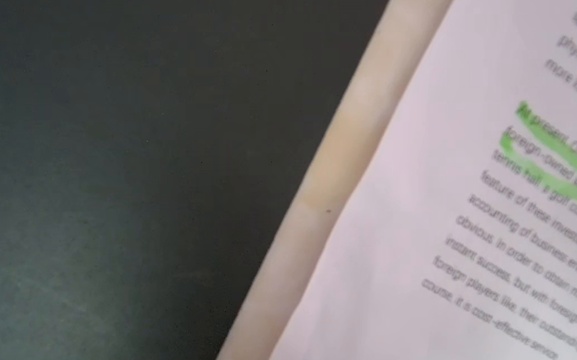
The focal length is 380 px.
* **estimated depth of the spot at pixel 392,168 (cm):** 10.2
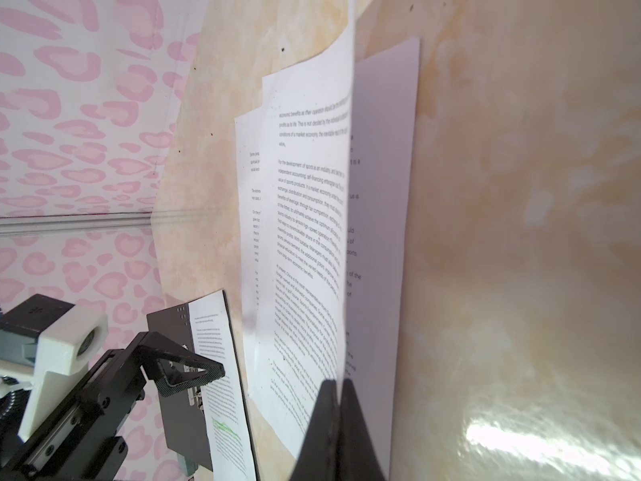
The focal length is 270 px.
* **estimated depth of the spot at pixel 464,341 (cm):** 11.4
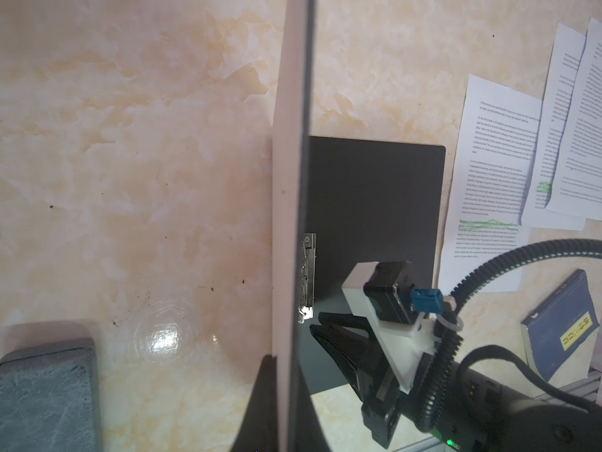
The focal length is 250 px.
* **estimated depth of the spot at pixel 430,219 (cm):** 37.8
